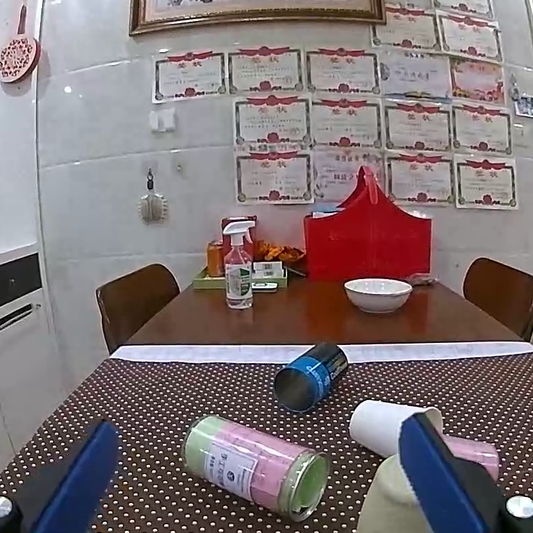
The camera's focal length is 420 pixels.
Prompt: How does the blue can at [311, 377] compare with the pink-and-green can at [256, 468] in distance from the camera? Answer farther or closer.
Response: farther

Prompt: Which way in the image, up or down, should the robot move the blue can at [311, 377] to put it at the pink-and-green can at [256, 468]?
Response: down

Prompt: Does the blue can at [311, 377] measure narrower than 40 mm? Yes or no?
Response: no

